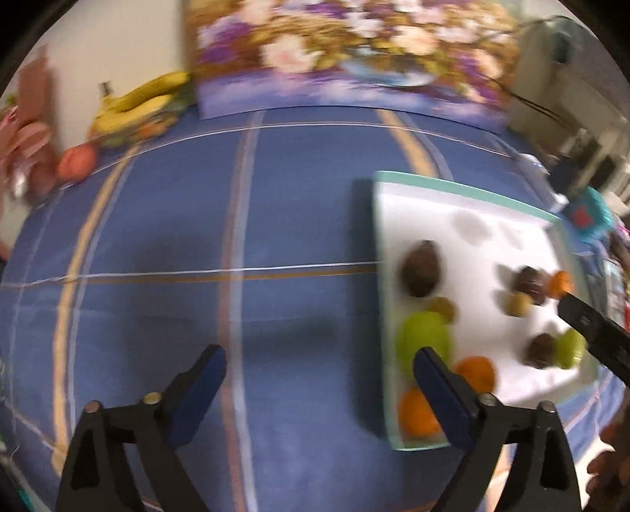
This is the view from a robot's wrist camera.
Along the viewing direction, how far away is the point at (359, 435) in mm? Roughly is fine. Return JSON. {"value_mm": 133}
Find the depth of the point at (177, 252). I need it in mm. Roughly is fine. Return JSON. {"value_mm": 204}
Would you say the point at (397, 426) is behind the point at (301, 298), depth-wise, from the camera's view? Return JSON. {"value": false}
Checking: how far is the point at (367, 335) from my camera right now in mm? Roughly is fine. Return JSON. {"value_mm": 171}
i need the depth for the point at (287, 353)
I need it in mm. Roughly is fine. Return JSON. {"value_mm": 163}
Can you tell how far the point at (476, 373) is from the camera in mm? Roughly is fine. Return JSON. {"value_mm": 124}
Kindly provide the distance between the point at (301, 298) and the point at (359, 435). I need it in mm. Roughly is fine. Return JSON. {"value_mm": 112}
